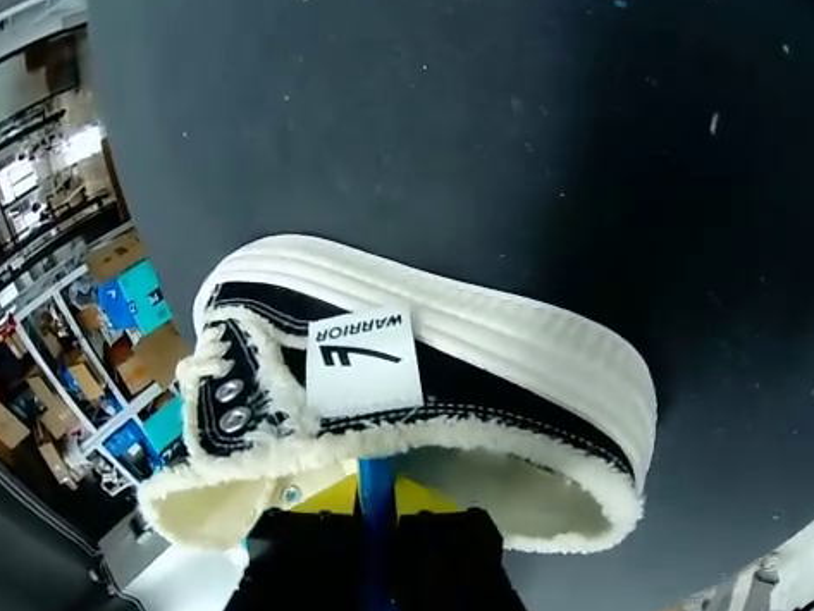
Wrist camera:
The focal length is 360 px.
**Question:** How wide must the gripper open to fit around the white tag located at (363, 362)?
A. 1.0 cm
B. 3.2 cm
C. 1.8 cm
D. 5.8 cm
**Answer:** B.

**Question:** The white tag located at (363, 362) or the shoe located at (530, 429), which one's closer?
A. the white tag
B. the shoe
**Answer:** B.

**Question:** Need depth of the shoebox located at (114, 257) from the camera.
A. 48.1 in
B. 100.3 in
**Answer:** A.

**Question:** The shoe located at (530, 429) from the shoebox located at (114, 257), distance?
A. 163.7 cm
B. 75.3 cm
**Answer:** A.

